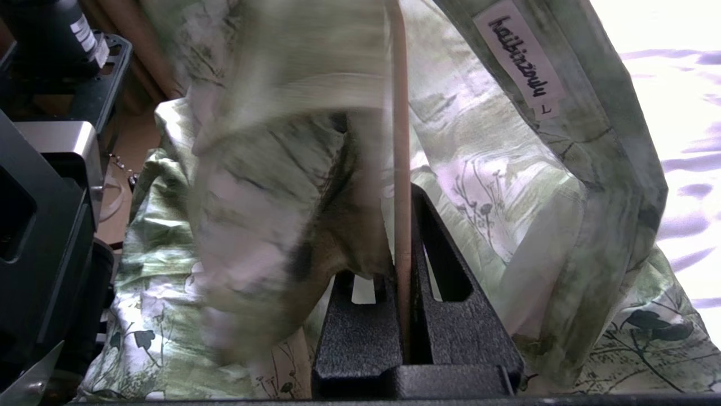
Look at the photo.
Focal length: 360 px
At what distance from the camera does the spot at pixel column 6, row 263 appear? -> Maybe 29.8 centimetres.
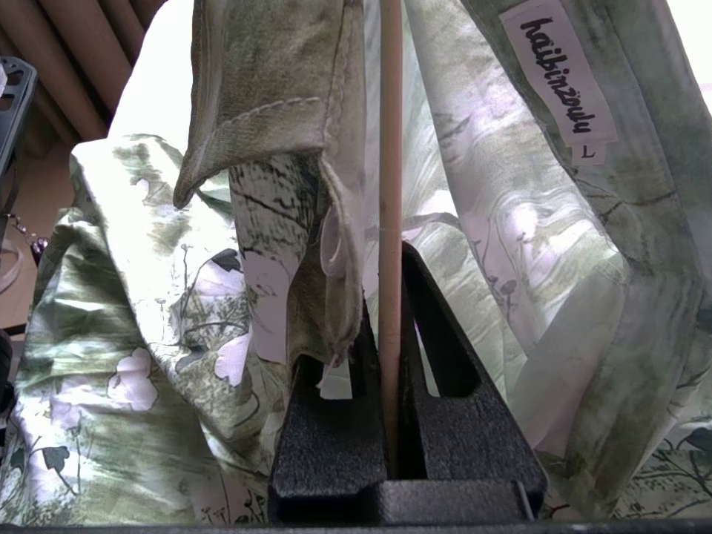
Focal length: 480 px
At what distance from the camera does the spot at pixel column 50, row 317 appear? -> Maybe 37.0 centimetres.
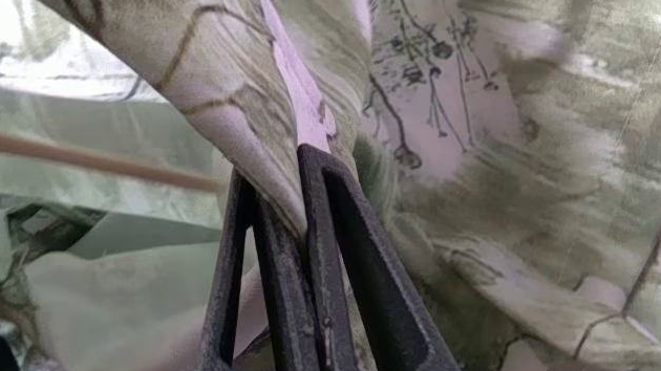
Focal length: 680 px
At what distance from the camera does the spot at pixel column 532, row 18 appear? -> Maybe 26.5 centimetres.
